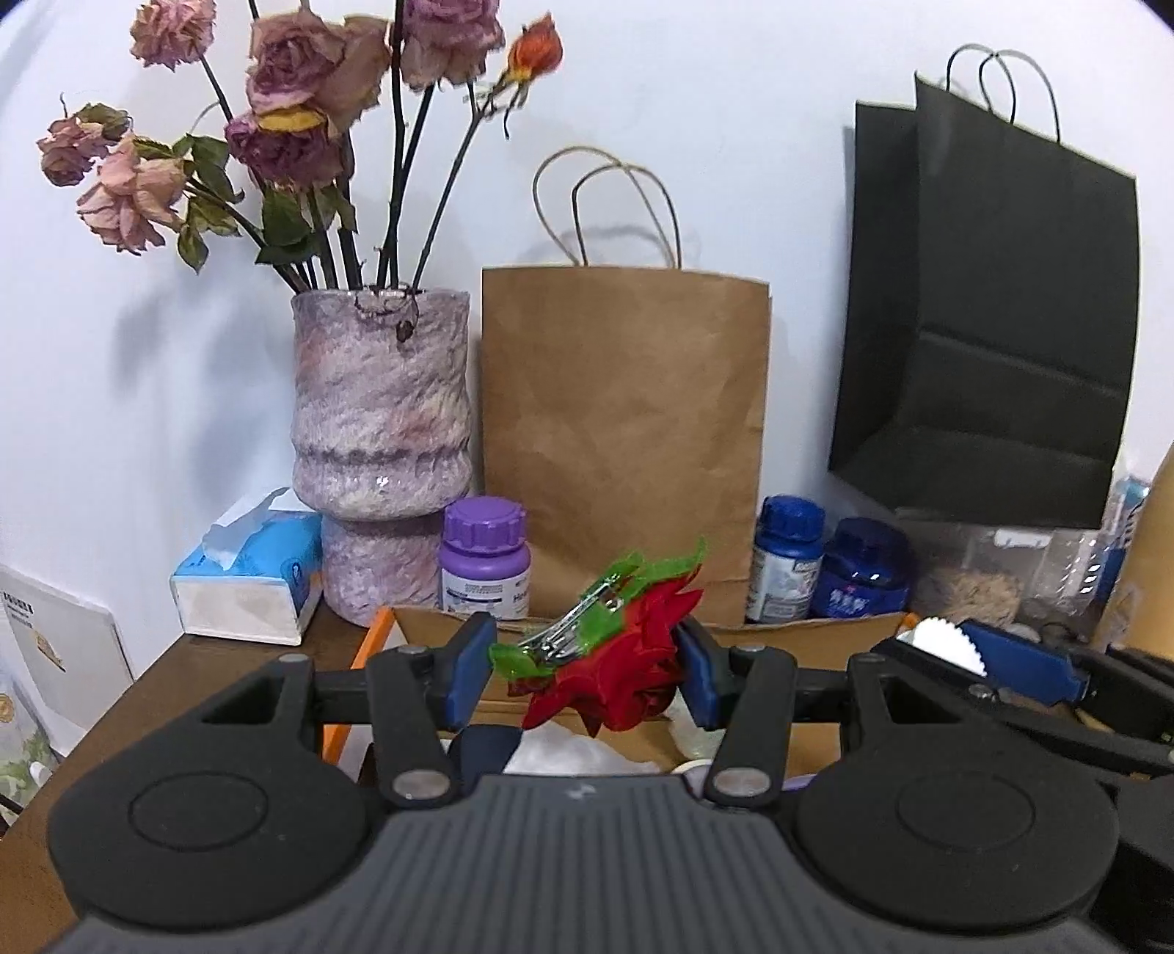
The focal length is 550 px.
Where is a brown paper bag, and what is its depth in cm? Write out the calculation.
Pixel: (625, 382)
Opposite edges: (481, 378), (764, 390)
Size in pixels = √((764 − 481)² + (390 − 378)²) = 283 px
True size ≈ 20.1 cm
Distance from the camera = focal length × true size ÷ size in pixels = 550 × 20.1 ÷ 283 = 39.1 cm
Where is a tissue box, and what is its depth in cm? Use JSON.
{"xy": [266, 597], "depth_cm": 32.5}
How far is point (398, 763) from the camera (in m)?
0.063
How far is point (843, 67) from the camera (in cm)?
32.6
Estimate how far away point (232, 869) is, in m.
0.037
